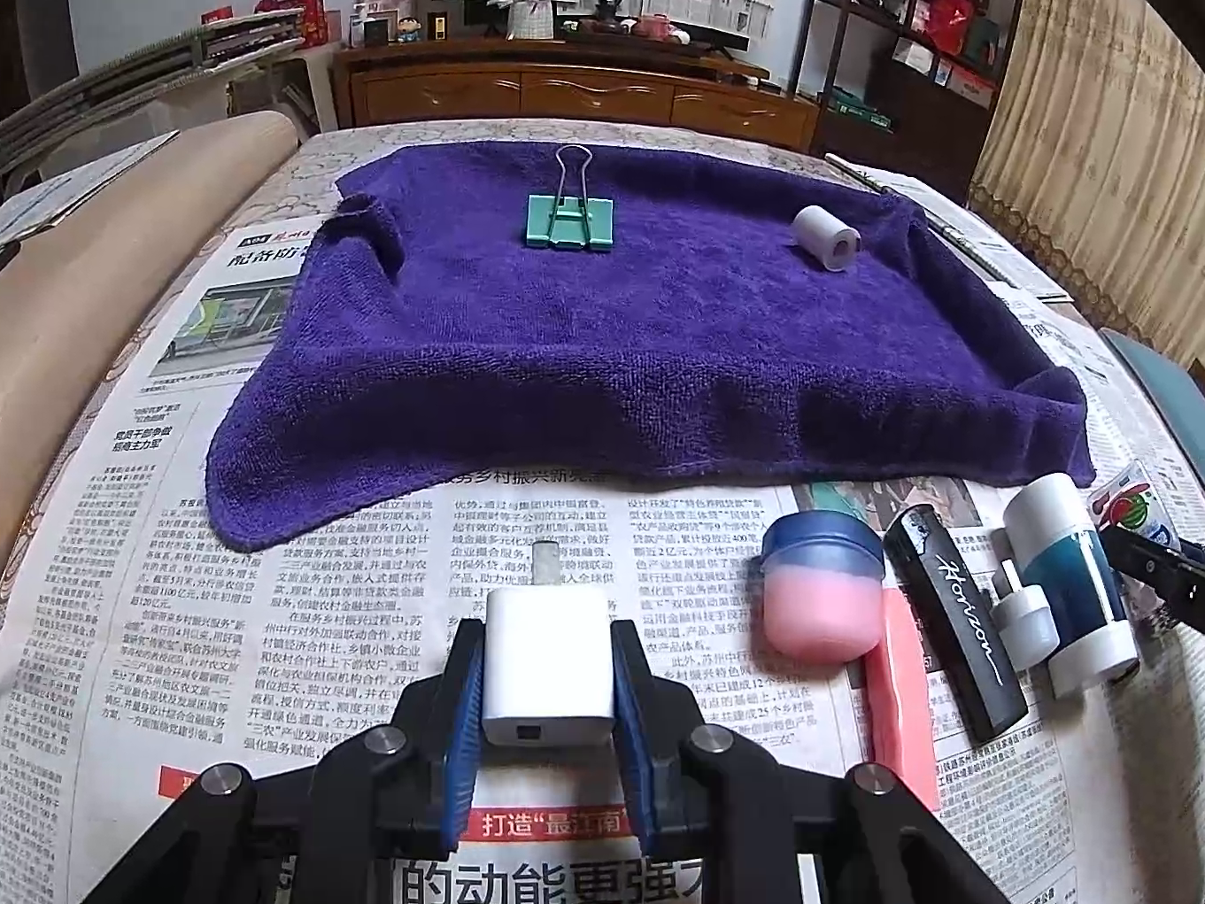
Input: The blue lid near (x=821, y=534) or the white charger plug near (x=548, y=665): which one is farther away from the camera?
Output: That would be the blue lid.
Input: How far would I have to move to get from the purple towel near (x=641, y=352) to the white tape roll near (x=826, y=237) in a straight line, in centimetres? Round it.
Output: approx 19 centimetres
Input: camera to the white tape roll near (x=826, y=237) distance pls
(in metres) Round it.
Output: Close to 0.24 metres.
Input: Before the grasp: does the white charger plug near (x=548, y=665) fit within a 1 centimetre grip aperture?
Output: No.
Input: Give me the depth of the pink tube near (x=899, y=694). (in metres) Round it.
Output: I'd estimate 0.11 metres.
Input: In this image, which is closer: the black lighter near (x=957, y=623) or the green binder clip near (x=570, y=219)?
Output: That's the black lighter.
